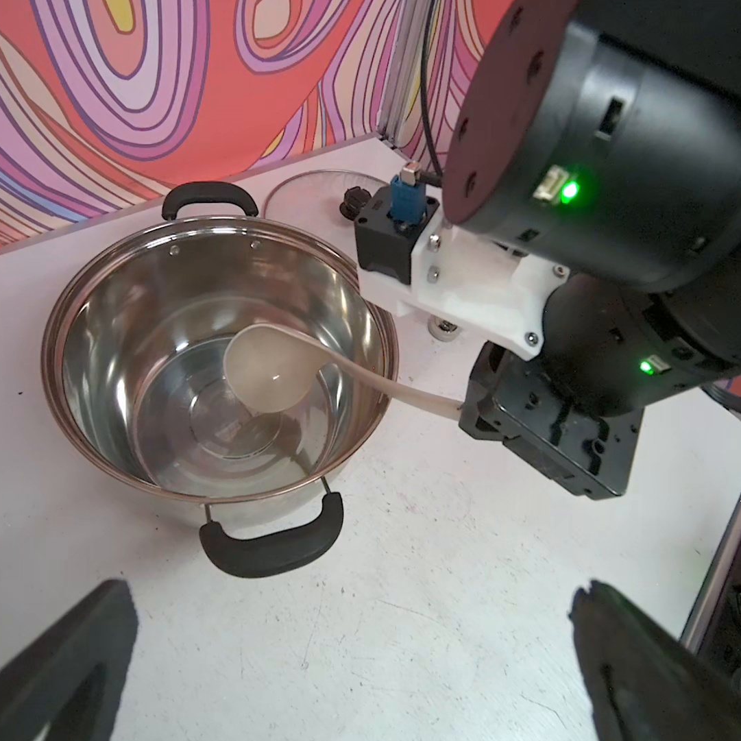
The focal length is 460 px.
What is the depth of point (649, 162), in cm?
9.5
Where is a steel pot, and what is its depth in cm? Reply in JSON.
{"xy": [154, 306], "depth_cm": 41.3}
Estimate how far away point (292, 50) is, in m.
0.656
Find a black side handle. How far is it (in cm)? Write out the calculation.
Pixel: (195, 192)
Opposite edges: (163, 202), (251, 198)
Size in pixels = √((251 - 163)² + (202 - 198)²) = 88 px
Physical size ≈ 8.5 cm
Depth = focal length · physical size / size in pixels = 460 · 8.5 / 88 = 44.4 cm
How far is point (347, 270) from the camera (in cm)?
43.4
